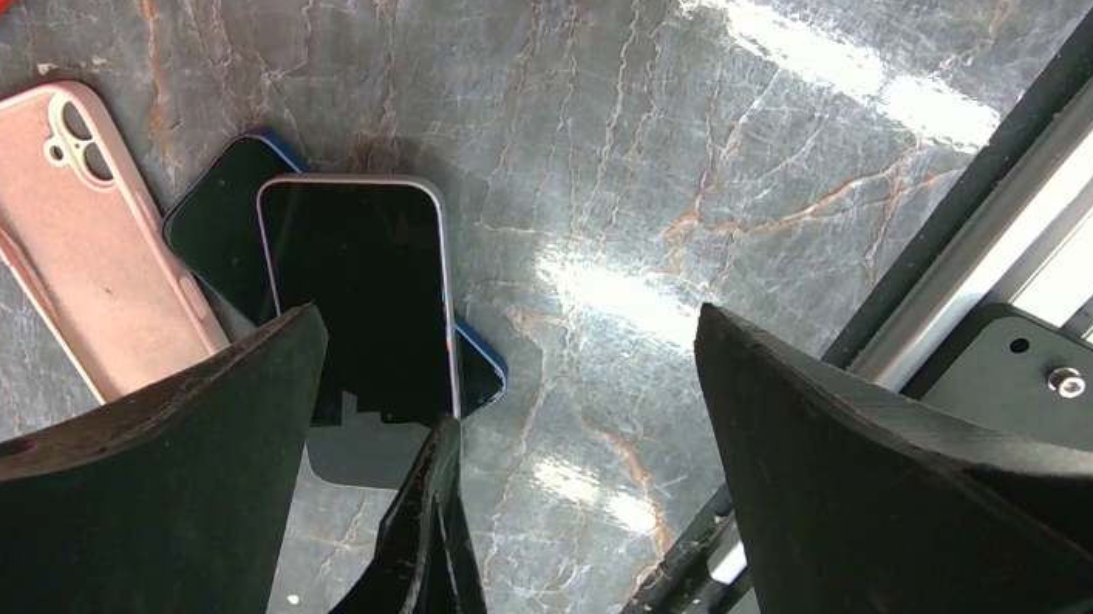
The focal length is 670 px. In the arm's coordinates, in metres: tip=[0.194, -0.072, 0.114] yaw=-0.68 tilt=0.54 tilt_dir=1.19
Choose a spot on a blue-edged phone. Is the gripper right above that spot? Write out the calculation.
Blue-edged phone: at (212, 223)
Where the gripper would land: (560, 187)
Gap right in the image ≈ -0.138 m
Gap up in the image ≈ -0.016 m
Image right, in the arm's axes = (cos(yaw), sin(yaw)) = (cos(-0.68), sin(-0.68)) = (0.778, -0.629)
Image up, in the arm's axes = (-sin(yaw), cos(yaw)) = (0.629, 0.778)
Move = gap right × image right + gap up × image up = -0.138 × (0.778, -0.629) + (-0.016) × (0.629, 0.778) = (-0.117, 0.074) m
New position = tip + move = (0.194, -0.072) + (-0.117, 0.074) = (0.077, 0.002) m
Length of the move = √((-0.117)² + 0.074²) = 0.138 m
Lined up (within 0.02 m)? 0.138 ≥ 0.02, so no
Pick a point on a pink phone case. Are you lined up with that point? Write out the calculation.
Pink phone case: at (70, 223)
Where the gripper would land: (560, 187)
Gap right in the image ≈ -0.209 m
Gap up in the image ≈ -0.022 m
Image right, in the arm's axes = (cos(yaw), sin(yaw)) = (cos(-0.68), sin(-0.68)) = (0.778, -0.629)
Image up, in the arm's axes = (-sin(yaw), cos(yaw)) = (0.629, 0.778)
Move = gap right × image right + gap up × image up = -0.209 × (0.778, -0.629) + (-0.022) × (0.629, 0.778) = (-0.176, 0.114) m
New position = tip + move = (0.194, -0.072) + (-0.176, 0.114) = (0.018, 0.042) m
Length of the move = √((-0.176)² + 0.114²) = 0.210 m
Lined up (within 0.02 m)? 0.210 ≥ 0.02, so no
